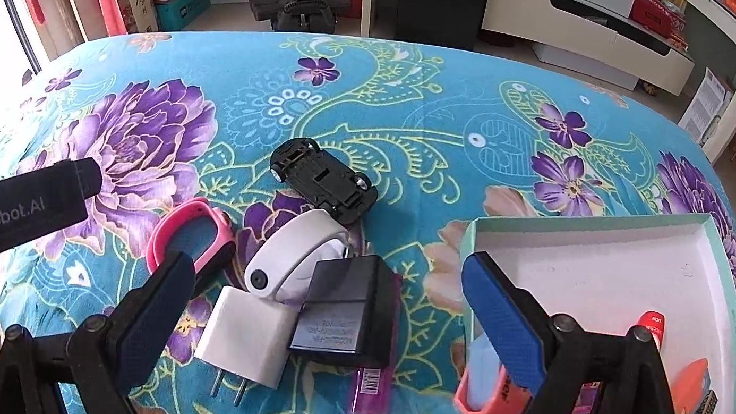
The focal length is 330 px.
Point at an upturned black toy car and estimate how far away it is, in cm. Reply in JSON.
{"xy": [322, 186], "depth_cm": 19.2}
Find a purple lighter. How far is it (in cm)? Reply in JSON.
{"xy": [373, 386], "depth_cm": 12.6}
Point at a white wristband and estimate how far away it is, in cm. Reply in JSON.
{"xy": [296, 253], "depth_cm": 14.3}
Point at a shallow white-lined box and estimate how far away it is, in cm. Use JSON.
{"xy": [592, 259], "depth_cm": 16.3}
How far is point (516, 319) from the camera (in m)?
0.07
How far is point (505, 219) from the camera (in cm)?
16.2
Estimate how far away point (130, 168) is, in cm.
23.2
